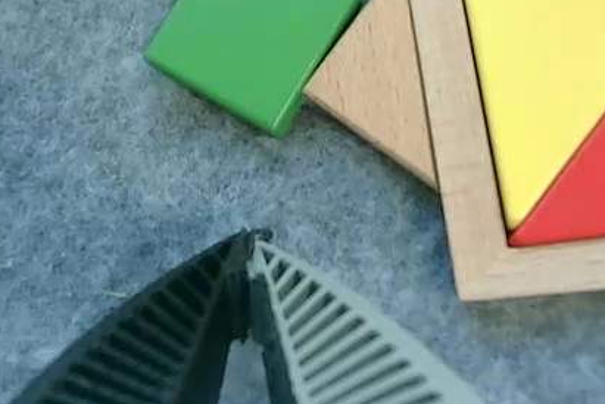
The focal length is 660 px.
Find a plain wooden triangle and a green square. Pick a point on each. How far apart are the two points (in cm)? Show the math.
Plain wooden triangle: at (377, 78), depth ~ 13.8 cm
Green square: at (252, 25), depth ~ 14.5 cm
Offset in the image plane ~ 2.9 cm
Depth offset = 14.5 - 13.8 = 0.7 cm
Distance = sqrt(offset in the image plane**2 + depth offset**2) = sqrt(2.9**2 + 0.7**2) = 3.0 cm
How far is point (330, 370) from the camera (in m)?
0.09
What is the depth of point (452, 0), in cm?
13.6
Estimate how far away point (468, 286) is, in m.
0.13
